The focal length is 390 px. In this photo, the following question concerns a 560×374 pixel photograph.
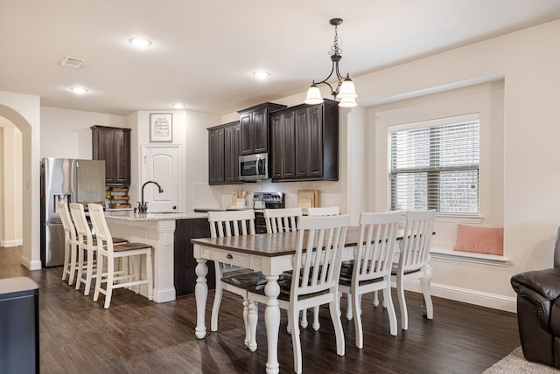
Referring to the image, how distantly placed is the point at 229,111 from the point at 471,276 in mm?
5005

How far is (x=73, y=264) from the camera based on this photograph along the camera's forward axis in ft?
16.3

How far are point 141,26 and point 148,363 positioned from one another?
283 cm

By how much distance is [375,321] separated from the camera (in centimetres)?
353

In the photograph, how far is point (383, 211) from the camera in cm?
521

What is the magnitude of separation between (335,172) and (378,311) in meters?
2.06

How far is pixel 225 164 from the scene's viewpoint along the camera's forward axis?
276 inches

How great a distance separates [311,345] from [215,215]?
4.32ft

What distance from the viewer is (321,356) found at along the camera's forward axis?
2.75 metres

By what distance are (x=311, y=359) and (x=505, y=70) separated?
3227mm

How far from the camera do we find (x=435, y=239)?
15.4ft

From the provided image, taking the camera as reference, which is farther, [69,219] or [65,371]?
[69,219]

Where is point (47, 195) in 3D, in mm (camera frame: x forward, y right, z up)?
(6031, -3551, -127)

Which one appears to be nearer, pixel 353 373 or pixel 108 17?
pixel 353 373

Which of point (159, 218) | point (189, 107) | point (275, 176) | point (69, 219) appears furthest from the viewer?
point (189, 107)

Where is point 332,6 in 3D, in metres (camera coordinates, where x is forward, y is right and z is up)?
(3.21, 0.42, 1.47)

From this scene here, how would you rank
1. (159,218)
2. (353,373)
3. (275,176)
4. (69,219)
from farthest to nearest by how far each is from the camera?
(275,176), (69,219), (159,218), (353,373)

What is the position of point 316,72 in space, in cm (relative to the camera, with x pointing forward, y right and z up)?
(496, 46, 144)

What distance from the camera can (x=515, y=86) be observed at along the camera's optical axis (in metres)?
3.73

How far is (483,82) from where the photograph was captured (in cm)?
418

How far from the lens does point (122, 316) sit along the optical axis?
3689 millimetres

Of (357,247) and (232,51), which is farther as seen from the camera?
(232,51)

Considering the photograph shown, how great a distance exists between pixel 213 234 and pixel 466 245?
274 centimetres
